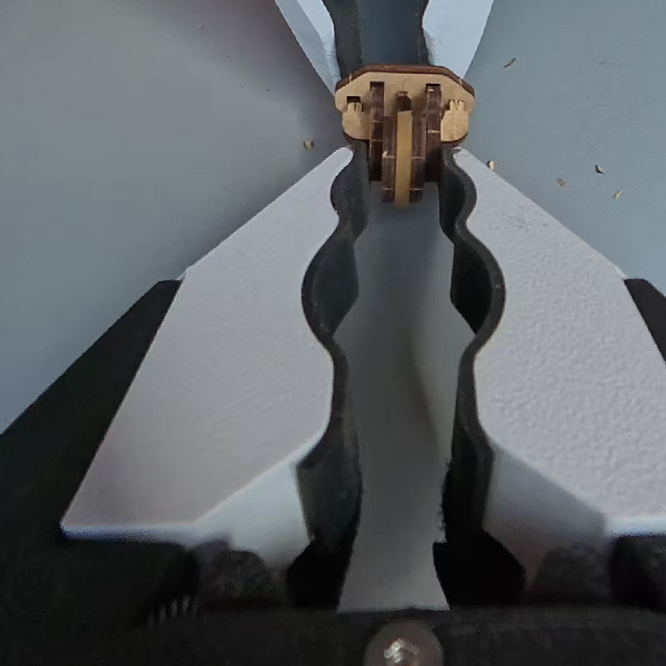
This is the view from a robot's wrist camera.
the spot at (x=166, y=563) depth (from camera): 6.9 cm
the spot at (x=664, y=308) depth (from camera): 8.5 cm
the spot at (x=137, y=181) depth (from camera): 17.6 cm
the spot at (x=409, y=555) depth (from camera): 16.2 cm
the spot at (x=487, y=455) depth (from camera): 7.3 cm
the spot at (x=213, y=492) depth (from camera): 7.3 cm
